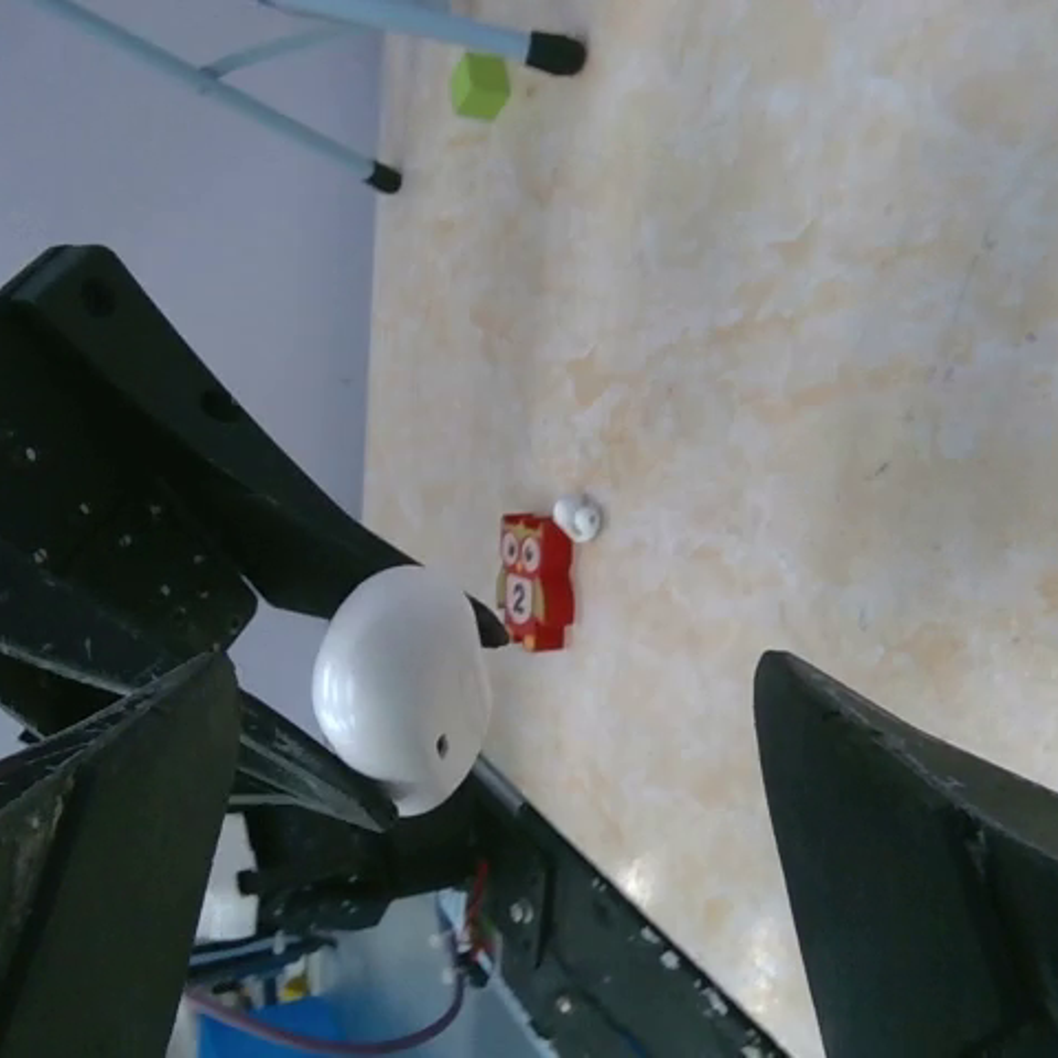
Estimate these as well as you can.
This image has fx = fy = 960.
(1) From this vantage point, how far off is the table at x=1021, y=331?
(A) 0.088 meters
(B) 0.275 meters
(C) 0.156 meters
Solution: (B)
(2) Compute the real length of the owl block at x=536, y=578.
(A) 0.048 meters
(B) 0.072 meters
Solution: (B)
